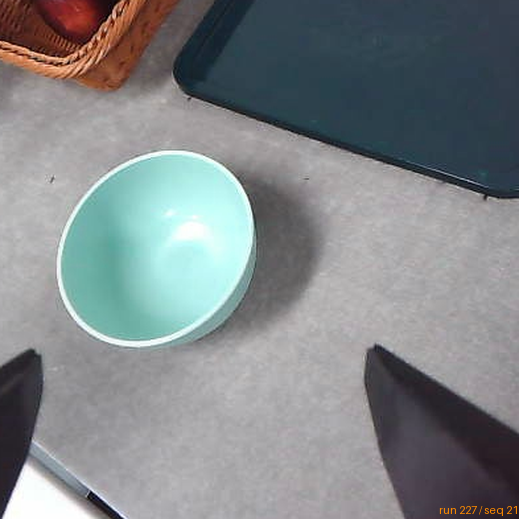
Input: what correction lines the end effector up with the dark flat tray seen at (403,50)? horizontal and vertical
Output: Jog 13.1 cm right and 3.6 cm up.
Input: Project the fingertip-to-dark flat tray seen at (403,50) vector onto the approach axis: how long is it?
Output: About 30.2 cm.
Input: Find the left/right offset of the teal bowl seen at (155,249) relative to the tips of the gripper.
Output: 3.2 cm left to line up with the teal bowl seen at (155,249).
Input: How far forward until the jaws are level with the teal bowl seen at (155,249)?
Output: 24.8 cm in the pointing direction.
